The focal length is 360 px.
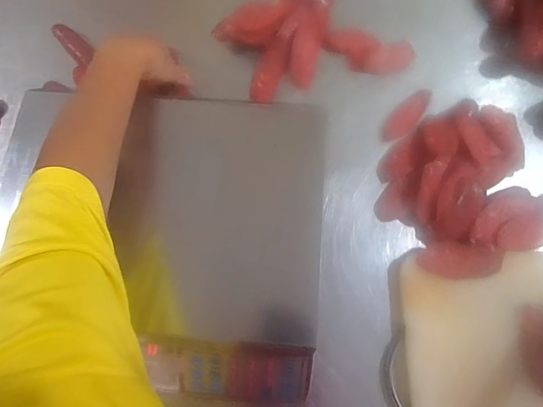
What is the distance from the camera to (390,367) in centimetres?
44.1

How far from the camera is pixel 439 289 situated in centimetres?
44.3

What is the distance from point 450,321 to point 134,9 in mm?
738

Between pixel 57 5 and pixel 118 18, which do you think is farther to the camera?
pixel 118 18

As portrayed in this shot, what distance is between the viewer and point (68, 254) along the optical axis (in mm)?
255

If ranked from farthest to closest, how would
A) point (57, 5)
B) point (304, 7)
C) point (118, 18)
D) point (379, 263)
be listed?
point (118, 18) > point (57, 5) > point (304, 7) > point (379, 263)

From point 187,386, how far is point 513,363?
378mm

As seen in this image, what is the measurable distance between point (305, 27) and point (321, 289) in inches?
14.77

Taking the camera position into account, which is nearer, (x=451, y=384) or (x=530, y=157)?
(x=451, y=384)

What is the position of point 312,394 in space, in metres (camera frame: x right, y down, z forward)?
(0.051, 0.235, 0.447)

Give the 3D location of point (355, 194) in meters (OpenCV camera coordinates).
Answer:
(0.114, -0.013, 0.493)

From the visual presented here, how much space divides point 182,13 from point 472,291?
74.9 cm

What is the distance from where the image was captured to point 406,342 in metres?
0.441

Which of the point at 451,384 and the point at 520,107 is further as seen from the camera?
the point at 520,107

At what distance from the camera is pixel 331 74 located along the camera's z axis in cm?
52.9

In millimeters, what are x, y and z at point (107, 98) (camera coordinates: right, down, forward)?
(-159, -102, 352)

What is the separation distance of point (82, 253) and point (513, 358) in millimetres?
477

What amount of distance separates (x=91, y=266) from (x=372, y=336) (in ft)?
1.121

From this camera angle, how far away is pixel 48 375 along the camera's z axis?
198 mm

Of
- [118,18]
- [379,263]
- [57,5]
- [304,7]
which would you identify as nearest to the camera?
[379,263]

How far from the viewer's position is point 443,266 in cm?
44.5

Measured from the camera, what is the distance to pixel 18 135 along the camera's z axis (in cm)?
41.0

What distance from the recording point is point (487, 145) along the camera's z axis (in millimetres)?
460
